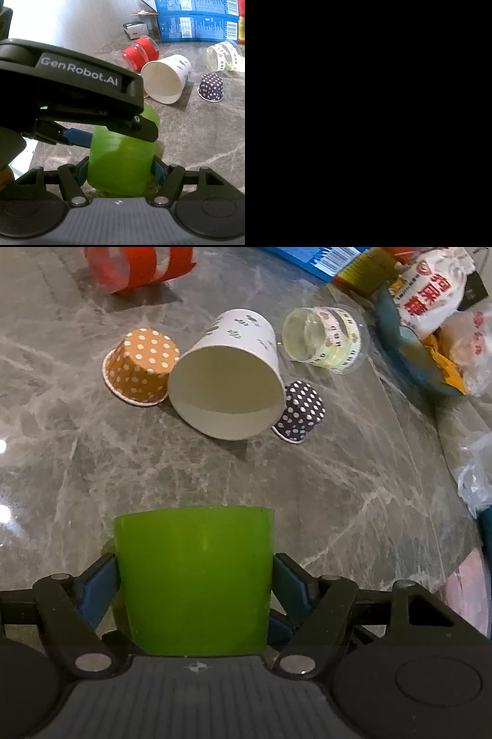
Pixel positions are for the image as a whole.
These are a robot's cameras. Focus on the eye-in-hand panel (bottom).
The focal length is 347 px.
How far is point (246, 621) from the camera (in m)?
0.123
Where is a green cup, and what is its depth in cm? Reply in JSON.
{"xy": [195, 579], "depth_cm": 11.8}
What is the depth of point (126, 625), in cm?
15.5
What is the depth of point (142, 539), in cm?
12.2
